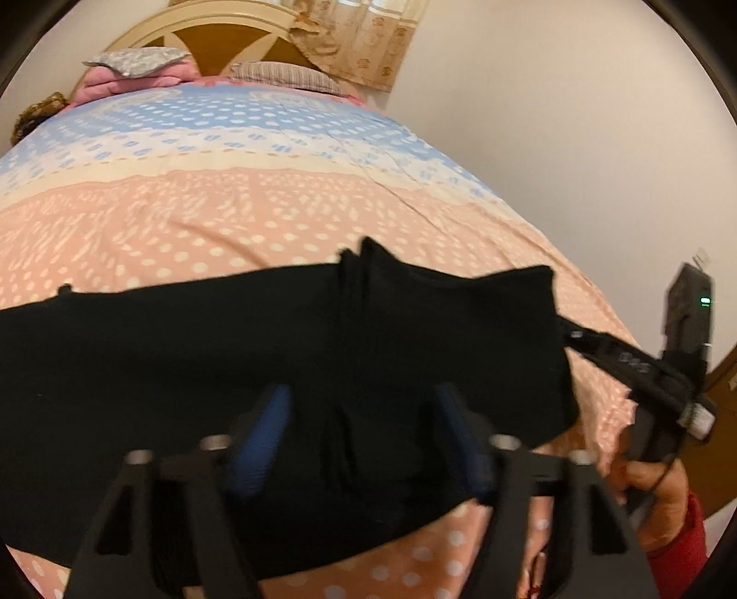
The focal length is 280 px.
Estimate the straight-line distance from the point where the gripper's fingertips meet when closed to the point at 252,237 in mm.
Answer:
134

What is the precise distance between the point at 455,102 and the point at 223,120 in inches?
67.27

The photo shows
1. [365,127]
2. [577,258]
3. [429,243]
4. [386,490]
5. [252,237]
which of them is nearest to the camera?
[386,490]

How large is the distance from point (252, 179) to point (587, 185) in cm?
145.1

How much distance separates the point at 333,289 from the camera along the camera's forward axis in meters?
0.15

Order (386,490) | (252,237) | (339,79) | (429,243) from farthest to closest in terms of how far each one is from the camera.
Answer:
(339,79) → (429,243) → (252,237) → (386,490)

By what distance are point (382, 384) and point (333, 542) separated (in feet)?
0.25

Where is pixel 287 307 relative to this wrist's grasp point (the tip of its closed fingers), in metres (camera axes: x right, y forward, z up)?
(-0.037, 0.009, 0.039)

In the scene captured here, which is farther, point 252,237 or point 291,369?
point 252,237

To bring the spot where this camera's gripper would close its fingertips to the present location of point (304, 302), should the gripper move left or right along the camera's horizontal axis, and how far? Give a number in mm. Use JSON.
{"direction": "left", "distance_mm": 29}

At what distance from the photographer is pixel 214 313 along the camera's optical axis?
0.13 m

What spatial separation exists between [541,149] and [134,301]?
5.461 ft

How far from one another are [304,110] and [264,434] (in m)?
0.83

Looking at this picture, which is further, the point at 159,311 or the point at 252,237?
the point at 252,237

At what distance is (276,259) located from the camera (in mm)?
178

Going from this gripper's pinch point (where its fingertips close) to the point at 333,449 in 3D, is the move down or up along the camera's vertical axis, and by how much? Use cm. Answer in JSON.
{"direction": "down", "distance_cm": 2.2}

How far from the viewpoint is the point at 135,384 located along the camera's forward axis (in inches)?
3.68

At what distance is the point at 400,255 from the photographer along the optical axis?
0.23 metres

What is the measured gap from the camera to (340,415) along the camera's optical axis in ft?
0.39

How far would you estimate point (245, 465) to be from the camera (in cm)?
6.4

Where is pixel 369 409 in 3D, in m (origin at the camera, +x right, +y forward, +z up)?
(0.004, 0.123, -0.042)

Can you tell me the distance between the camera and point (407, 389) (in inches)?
5.14

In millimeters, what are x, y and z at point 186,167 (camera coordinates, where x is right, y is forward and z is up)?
(-210, 260, 179)

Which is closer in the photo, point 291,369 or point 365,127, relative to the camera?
point 291,369

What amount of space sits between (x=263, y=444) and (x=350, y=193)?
0.29 meters

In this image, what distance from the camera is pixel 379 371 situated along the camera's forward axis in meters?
0.13

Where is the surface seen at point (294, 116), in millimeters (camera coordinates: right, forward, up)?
(-162, 553, 487)
